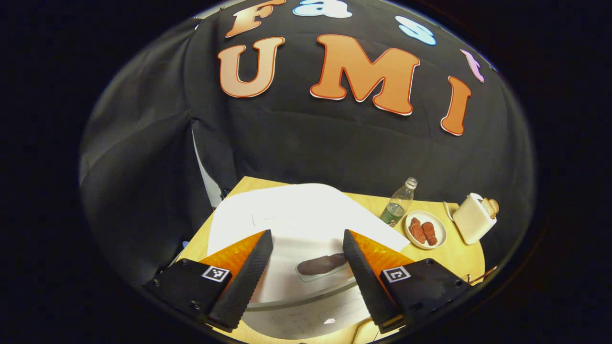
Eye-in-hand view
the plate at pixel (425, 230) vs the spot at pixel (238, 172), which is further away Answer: The spot at pixel (238, 172).
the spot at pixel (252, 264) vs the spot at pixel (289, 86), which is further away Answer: The spot at pixel (289, 86).
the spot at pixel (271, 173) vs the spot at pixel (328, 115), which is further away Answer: The spot at pixel (271, 173).
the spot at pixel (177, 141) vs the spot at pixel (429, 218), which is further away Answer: The spot at pixel (177, 141).
